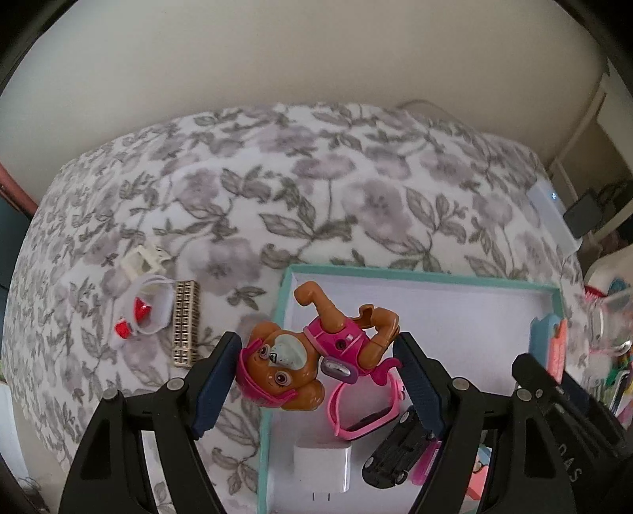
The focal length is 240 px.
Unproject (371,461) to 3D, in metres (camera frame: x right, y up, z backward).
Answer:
(0.040, -0.137, -0.133)

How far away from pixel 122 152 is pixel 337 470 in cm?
59.4

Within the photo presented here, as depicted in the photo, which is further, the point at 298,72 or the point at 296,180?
the point at 298,72

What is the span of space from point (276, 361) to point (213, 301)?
142mm

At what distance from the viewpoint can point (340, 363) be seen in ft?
0.31

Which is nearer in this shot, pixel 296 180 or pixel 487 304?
pixel 487 304

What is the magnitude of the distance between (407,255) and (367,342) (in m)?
0.14

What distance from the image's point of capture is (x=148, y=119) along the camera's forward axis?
13.85 inches

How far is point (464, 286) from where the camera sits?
19.1cm

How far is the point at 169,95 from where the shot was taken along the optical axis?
1.023ft

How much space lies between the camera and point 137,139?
13.43 inches

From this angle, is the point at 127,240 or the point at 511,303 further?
the point at 127,240

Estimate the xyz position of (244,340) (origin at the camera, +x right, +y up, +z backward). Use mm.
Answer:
(-62, -60, -199)

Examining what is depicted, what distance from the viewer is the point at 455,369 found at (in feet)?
0.57

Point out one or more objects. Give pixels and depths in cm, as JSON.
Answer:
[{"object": "floral grey-and-white cloth", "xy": [316, 189], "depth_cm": 24.7}]

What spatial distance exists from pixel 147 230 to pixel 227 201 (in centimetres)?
11.4

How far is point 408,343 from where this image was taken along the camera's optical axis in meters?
0.09

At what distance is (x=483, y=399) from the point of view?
57 mm
